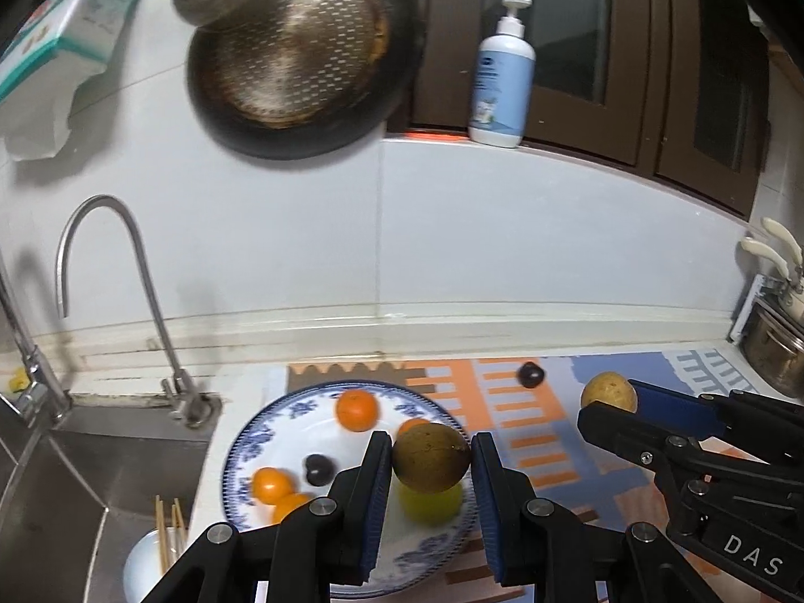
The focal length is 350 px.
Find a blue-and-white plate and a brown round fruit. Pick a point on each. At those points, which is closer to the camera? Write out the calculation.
Blue-and-white plate: at (300, 425), depth ≈ 30.6 cm
Brown round fruit: at (430, 455), depth ≈ 10.7 cm
Compare the depths: 10.7 < 30.6
Answer: brown round fruit
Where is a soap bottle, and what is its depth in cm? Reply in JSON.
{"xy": [506, 64], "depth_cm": 25.3}
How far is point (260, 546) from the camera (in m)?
0.067
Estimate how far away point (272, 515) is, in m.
0.210
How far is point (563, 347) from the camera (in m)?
0.457
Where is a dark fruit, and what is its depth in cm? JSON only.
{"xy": [320, 468], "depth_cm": 25.4}
